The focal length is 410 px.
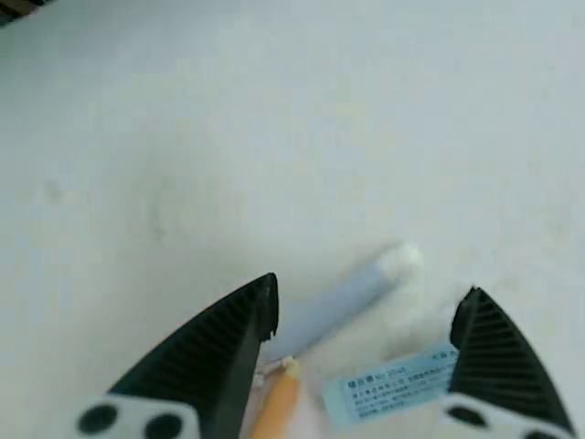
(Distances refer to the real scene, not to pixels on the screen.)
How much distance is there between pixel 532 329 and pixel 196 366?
0.408 feet

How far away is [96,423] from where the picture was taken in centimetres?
7.2

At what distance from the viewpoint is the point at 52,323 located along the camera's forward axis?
0.208 meters

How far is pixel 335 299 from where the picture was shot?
17.1 cm

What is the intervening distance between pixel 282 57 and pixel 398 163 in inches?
3.04

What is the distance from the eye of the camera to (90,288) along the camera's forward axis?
0.674ft

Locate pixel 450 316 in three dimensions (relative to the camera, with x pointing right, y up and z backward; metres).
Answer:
(0.058, -0.038, -0.160)

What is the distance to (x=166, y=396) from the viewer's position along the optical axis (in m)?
0.081

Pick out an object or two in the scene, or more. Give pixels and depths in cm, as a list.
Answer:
- grey-blue pen (346, 294): 17.0 cm
- blue-labelled tube (388, 390): 15.3 cm
- orange pencil (279, 402): 16.3 cm
- white table (228, 110): 20.1 cm

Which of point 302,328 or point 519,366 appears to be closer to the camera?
point 519,366

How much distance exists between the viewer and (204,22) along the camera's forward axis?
0.703 ft

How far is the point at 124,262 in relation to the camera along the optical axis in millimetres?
203

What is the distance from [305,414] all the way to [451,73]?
155 mm

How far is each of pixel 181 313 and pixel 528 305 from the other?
145mm

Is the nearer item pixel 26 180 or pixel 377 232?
pixel 377 232

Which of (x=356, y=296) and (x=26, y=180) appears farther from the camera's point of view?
(x=26, y=180)

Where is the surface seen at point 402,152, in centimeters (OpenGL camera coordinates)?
(4.3, 2.9, -17.5)

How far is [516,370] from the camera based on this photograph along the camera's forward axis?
0.089 meters
